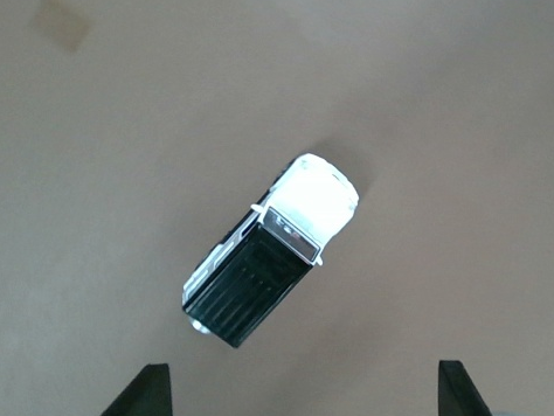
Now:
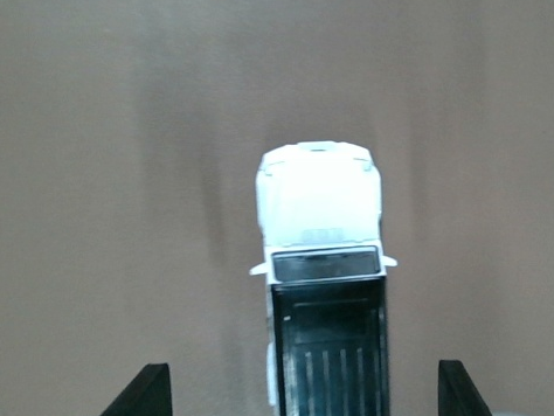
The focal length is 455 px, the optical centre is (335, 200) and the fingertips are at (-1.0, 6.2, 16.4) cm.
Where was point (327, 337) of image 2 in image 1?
[260, 269]
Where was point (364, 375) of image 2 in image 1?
[260, 301]
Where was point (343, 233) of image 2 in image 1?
[310, 227]
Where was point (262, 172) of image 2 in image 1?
[300, 161]
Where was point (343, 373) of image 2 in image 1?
[251, 291]
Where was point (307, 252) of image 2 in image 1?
[286, 221]
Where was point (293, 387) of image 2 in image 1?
[222, 277]
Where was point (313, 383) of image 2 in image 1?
[234, 285]
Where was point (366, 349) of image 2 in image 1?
[272, 291]
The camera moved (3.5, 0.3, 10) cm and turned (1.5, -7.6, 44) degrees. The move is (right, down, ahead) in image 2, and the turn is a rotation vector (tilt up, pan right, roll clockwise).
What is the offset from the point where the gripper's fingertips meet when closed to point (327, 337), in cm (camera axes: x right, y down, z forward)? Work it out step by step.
In image 1: (260, 269)
Lens distortion: small
With the camera's turn undone = (260, 269) rotated by (-1.5, 7.6, -44) degrees = (388, 291)
Shift in x = 388 - 327 = 61 px
Pixels from centre = 388 - 335 = 53 px
Depth = (focal length * move right - pixels from centre * move ahead) / shift = (455 * 3.5 - 53 * 10) / 61 = (1592.5 - 530) / 61 = 1062.5 / 61 = 17.4 cm
Right of the camera = (x - centre x) * depth / focal length = (327 - 335) * 17.4 / 455 = -0.3 cm
Down from the camera = (y - centre y) * depth / focal length = (337 - 200) * 17.4 / 455 = 5.2 cm
From the fingertips = (right, down, depth) - fingertips = (-0.3, 5.2, 17.4) - (-1.0, 6.2, 16.4) = (0.7, -1.0, 1.0) cm
Between the fingers? maybe
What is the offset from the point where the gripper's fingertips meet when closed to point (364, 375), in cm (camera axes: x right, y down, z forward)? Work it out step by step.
In image 1: (260, 301)
Lens distortion: small
With the camera's turn undone = (260, 301) rotated by (-1.5, 7.6, -44) degrees = (411, 314)
Shift in y = 314 - 375 = -61 px
Pixels from centre = 314 - 200 = 114 px
Depth = (focal length * move down - pixels from centre * move ahead) / shift = (455 * 0.3 - 114 * 10) / (-61) = (136.5 - 1140) / (-61) = -1003.5 / (-61) = 16.5 cm
Right of the camera = (x - centre x) * depth / focal length = (364 - 335) * 16.5 / 455 = 1.1 cm
Down from the camera = (y - centre y) * depth / focal length = (375 - 200) * 16.5 / 455 = 6.3 cm
From the fingertips = (right, down, depth) - fingertips = (1.1, 6.3, 16.5) - (-1.0, 6.2, 16.4) = (2.1, 0.1, 0.1) cm
Between the fingers? maybe
